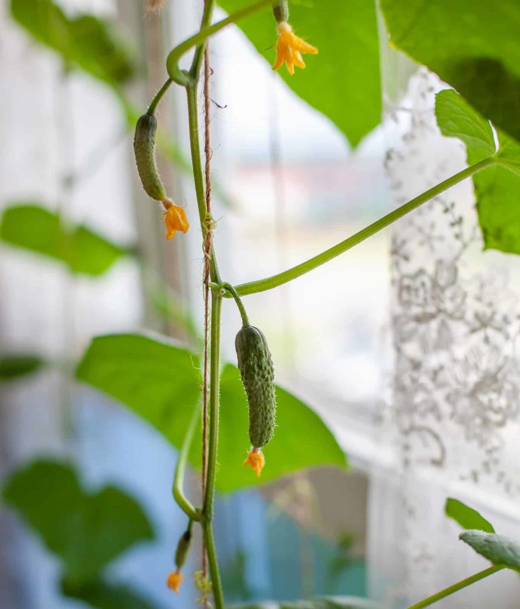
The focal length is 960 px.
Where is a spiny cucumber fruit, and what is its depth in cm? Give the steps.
Pixel: (257, 382)
Edges: (248, 325), (264, 445)
Apparent size = sqrt((264 - 248)^2 + (445 - 325)^2) = 121 px
True size ≈ 6.1 cm
Depth = focal length * true size / apparent size = 960 * 6.1 / 121 = 48.4 cm
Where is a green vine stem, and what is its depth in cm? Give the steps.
Pixel: (362, 233)
Edges: (228, 297), (495, 158)
Apparent size = sqrt((495 - 228)^2 + (297 - 158)^2) = 301 px
True size ≈ 15.5 cm
Depth = focal length * true size / apparent size = 960 * 15.5 / 301 = 49.4 cm
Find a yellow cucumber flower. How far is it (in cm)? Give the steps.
Pixel: (290, 49)
Edges: (283, 21), (293, 73)
Apparent size = sqrt((293 - 283)^2 + (73 - 21)^2) = 53 px
True size ≈ 2.7 cm
Depth = focal length * true size / apparent size = 960 * 2.7 / 53 = 48.9 cm
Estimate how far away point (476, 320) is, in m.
0.638
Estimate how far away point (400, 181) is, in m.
0.663
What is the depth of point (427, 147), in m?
0.649
